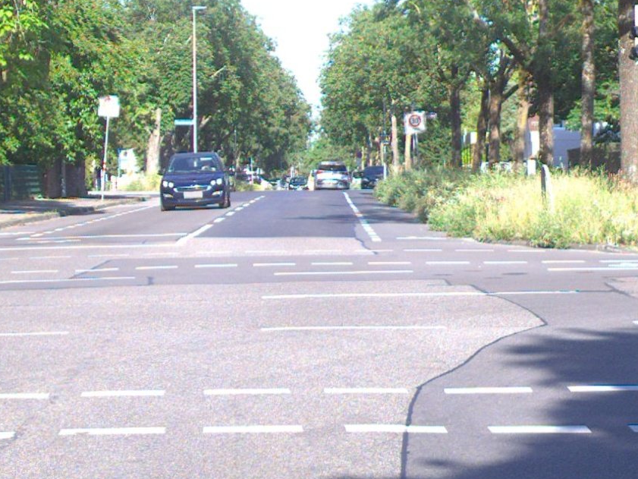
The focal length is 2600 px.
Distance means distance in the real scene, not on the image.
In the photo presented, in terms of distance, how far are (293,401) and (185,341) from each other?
453 cm

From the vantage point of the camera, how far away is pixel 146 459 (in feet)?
39.9

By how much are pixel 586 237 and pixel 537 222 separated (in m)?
1.71

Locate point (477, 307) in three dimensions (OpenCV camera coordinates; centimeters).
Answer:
(139, 59, 2278)

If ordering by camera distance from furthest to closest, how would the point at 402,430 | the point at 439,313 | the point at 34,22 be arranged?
the point at 34,22 > the point at 439,313 > the point at 402,430

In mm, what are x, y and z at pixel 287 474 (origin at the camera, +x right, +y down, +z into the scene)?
(-143, 1039, 11584)

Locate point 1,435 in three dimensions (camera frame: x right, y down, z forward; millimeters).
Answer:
(-1623, 992, 13345)

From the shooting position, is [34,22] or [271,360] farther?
[34,22]

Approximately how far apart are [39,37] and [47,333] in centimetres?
3856

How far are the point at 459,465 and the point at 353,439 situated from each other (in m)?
0.97

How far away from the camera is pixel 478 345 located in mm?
18390

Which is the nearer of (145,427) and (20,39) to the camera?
(145,427)

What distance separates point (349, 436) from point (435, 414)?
1.04 metres

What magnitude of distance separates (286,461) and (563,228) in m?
24.0

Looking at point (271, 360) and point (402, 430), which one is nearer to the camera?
point (402, 430)

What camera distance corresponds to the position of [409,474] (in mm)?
11629

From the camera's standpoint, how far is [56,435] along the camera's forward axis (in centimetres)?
1332

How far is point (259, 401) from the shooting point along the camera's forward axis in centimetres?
1468

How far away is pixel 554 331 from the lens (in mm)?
19745

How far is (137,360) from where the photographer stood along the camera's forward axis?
1769 cm

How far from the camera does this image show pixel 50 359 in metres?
17.8

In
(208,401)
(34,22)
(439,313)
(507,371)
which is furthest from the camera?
(34,22)

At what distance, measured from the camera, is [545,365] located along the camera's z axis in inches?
661
